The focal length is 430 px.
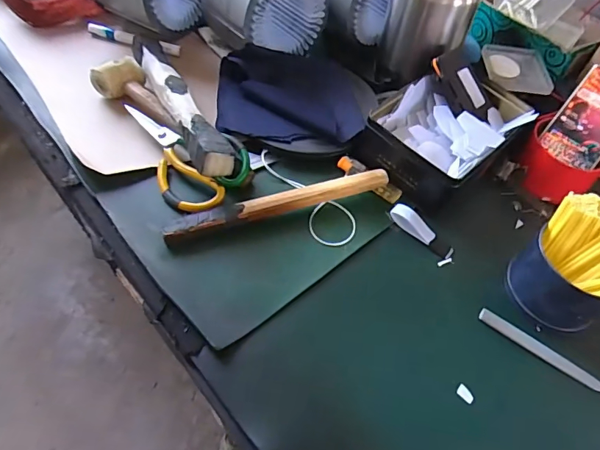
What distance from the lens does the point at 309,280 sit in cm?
44.7

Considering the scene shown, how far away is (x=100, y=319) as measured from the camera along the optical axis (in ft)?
3.981

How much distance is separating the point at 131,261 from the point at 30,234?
3.219 ft

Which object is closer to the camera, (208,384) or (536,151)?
(208,384)

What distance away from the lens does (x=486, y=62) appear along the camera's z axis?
2.211ft

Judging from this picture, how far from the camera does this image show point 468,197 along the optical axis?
21.92 inches

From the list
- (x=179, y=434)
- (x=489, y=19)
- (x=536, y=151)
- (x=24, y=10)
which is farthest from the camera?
(x=179, y=434)

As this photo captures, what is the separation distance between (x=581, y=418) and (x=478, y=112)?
0.381 metres

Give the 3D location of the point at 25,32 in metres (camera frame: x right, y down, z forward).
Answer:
(-0.417, -0.293, 0.695)

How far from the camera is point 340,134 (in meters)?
0.543

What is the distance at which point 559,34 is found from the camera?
70.9 centimetres

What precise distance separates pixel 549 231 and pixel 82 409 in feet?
3.514

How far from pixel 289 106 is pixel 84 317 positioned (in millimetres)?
898

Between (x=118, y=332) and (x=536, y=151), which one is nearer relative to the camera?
(x=536, y=151)

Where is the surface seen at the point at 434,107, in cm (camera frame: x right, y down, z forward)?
(18.3, -15.9, 57.7)

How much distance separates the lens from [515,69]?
26.47 inches

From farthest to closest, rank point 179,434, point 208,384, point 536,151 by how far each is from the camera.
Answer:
point 179,434 > point 536,151 > point 208,384

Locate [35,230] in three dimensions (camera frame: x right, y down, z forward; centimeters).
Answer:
(-71.6, 1.5, 124.0)

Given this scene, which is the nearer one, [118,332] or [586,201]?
[586,201]

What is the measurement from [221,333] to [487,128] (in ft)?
1.359

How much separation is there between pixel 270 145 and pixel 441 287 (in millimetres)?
273

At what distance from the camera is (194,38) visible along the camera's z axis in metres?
0.723

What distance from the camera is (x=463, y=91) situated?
1.873 ft
